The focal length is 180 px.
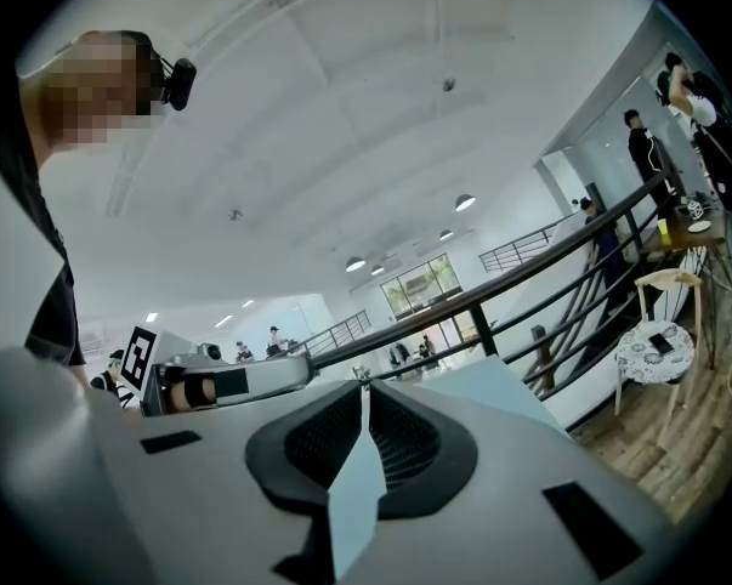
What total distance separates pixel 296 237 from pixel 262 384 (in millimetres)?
4884

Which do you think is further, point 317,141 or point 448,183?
point 448,183

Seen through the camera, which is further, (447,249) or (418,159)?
(447,249)

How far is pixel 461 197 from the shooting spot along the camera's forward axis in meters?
3.74

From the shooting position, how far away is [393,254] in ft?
22.34

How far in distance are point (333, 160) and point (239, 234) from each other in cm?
237.8

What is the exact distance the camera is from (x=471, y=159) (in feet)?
13.03

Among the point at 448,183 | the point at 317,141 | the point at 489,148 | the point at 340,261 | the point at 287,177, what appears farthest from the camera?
the point at 340,261

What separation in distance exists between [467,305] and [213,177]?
329.9 cm

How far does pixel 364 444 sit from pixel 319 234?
192.91 inches

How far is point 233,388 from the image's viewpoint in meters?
0.11

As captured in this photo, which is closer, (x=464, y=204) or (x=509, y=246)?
(x=464, y=204)

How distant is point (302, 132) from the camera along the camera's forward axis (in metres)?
2.01

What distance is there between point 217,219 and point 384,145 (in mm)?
3321

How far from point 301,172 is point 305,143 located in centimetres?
58.5

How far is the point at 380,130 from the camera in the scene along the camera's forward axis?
250.5 cm

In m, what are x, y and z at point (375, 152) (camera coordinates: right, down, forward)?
(0.196, -2.679, 2.984)

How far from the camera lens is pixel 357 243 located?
594.0 cm

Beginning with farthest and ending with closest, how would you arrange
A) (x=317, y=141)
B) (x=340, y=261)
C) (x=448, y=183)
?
(x=340, y=261) > (x=448, y=183) > (x=317, y=141)

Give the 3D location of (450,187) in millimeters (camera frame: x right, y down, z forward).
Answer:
(2658, -3262, 4949)

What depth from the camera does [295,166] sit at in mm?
2556

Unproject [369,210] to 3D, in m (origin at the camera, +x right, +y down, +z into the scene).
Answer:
(0.103, -2.214, 4.683)

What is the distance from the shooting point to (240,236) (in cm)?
327.2
